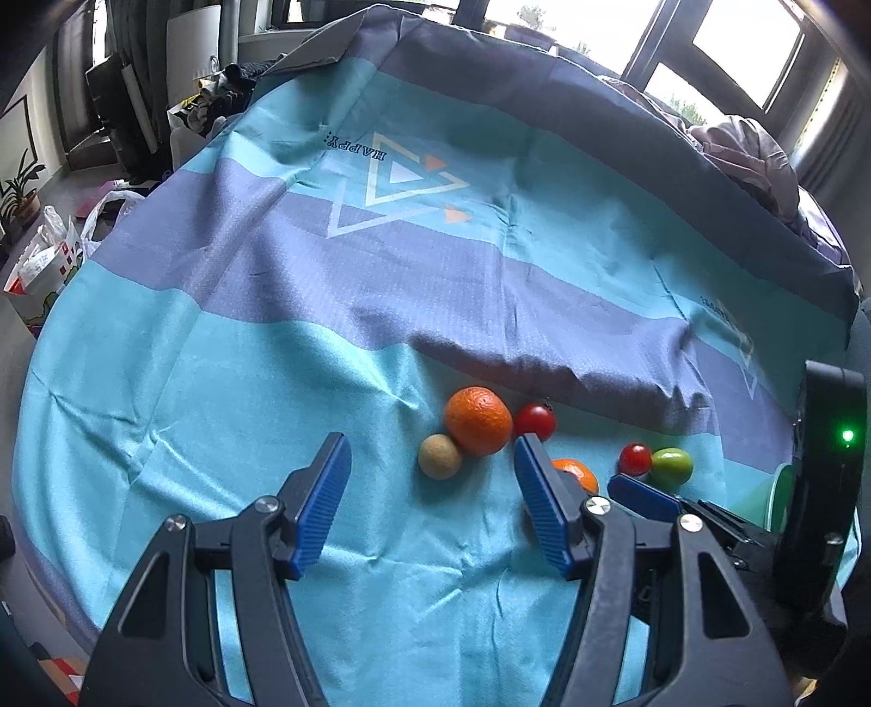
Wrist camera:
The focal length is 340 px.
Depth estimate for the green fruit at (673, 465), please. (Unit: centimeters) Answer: Estimated at 20.7 centimeters.
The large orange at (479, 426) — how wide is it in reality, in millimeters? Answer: 43 millimeters
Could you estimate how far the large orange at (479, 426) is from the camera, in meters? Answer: Estimated at 0.183 meters.
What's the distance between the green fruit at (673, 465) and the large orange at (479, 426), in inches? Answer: 6.8 inches
